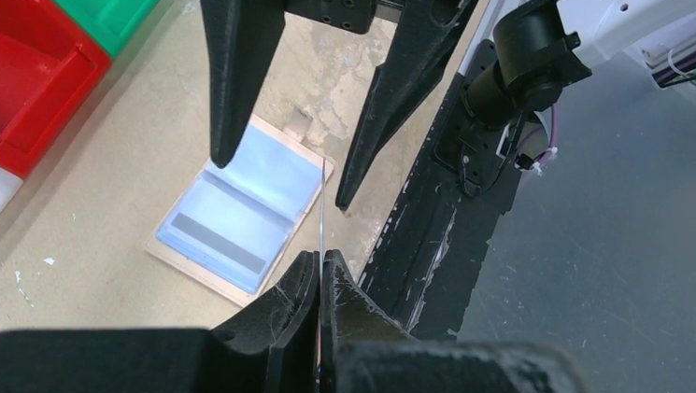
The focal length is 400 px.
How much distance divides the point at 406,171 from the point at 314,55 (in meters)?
0.16

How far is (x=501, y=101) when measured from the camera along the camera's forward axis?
423 mm

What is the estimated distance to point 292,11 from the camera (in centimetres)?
18.0

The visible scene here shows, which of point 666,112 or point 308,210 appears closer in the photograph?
point 308,210

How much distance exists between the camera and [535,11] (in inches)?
13.99

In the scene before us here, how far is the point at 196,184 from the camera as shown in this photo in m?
0.36

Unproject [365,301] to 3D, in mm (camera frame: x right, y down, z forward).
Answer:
(4, 24, 94)

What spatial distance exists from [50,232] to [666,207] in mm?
712

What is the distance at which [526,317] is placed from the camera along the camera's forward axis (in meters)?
0.43

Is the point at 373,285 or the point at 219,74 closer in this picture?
the point at 219,74

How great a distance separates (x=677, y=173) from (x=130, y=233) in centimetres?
70.7

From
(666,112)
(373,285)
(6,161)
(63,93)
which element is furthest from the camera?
(666,112)

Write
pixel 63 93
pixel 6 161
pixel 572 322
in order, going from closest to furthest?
1. pixel 6 161
2. pixel 63 93
3. pixel 572 322

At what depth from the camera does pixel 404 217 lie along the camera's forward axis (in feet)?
1.36

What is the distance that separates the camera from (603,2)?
32.1 centimetres

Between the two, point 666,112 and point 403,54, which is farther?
point 666,112

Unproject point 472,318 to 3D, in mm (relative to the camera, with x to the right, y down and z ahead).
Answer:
(124, 122, 403)

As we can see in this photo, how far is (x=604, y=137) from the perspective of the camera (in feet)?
1.80

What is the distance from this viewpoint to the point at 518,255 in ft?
1.46

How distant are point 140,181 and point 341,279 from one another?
29.7 centimetres

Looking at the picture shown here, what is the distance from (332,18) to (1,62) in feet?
1.08

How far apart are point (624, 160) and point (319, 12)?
0.55 meters

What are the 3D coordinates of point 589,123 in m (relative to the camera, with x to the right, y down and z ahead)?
(0.331, -0.100, 0.548)
